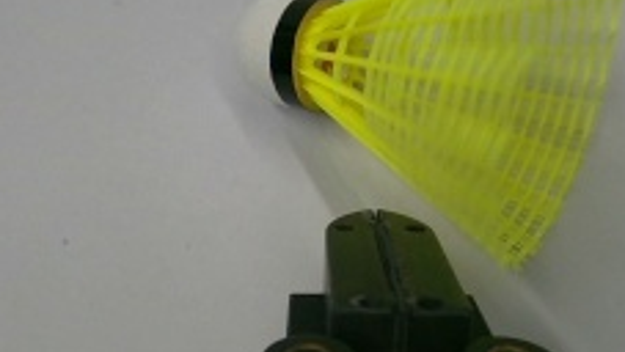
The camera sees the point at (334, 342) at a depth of 0.071 metres.
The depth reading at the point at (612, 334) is 0.122 metres.
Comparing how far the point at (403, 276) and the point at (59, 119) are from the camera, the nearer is the point at (403, 276).
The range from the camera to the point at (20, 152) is 0.162 metres.
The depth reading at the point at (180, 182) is 0.151 metres.
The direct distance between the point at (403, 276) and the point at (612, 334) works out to 0.067 metres.
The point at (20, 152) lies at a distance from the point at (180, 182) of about 0.047 metres.
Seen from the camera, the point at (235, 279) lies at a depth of 0.138 metres.
